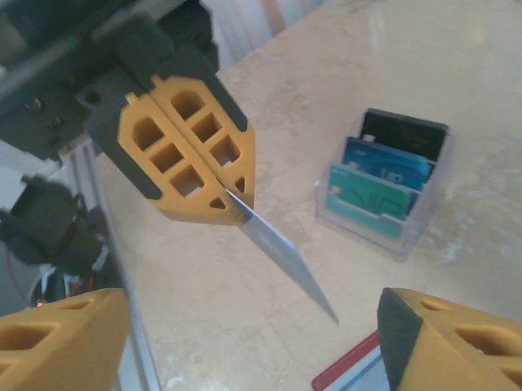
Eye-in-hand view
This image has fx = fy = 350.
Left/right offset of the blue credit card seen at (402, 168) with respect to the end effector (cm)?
14.5cm to the right.
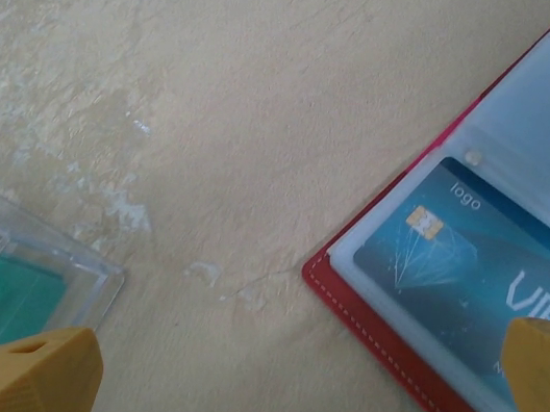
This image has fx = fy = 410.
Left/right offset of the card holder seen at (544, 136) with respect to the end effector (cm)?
9.3cm to the right.
